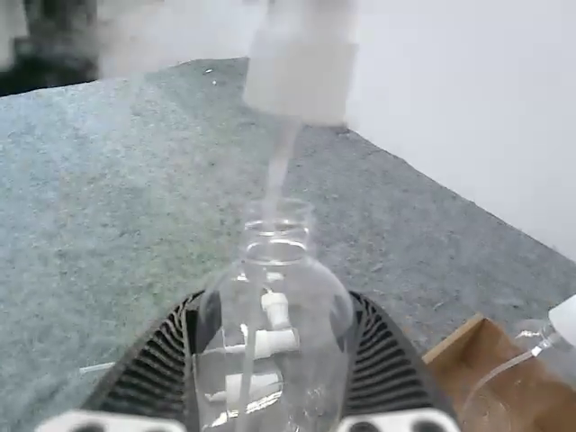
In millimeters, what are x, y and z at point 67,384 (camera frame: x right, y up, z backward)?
(-145, -106, -257)

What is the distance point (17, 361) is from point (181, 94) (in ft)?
1.199

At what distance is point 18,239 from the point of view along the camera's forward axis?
0.331 meters

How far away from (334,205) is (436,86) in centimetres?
17.2

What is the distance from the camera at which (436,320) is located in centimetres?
32.6

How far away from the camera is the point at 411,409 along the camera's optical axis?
8.1 cm

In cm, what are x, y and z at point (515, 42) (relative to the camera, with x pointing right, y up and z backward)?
(19.8, 15.8, -37.0)

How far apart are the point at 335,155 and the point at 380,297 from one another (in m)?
0.198

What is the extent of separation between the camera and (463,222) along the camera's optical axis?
419 mm

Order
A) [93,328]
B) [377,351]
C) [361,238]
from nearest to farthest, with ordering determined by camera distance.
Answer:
[377,351] < [93,328] < [361,238]

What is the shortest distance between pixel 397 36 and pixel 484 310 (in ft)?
0.978

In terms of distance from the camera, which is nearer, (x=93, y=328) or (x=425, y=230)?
(x=93, y=328)

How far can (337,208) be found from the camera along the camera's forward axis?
1.339ft

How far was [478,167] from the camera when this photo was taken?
1.436 ft

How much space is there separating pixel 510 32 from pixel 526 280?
0.741 ft

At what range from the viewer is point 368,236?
0.384 m

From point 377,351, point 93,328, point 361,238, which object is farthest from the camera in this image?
point 361,238

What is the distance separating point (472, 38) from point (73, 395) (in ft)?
1.450

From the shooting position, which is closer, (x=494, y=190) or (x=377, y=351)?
(x=377, y=351)

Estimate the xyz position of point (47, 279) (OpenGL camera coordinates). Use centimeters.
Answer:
(-18.9, -4.7, -30.9)

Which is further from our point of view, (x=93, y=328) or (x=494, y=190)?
(x=494, y=190)

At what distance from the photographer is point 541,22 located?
13.80 inches

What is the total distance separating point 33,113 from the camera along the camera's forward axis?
17.91 inches
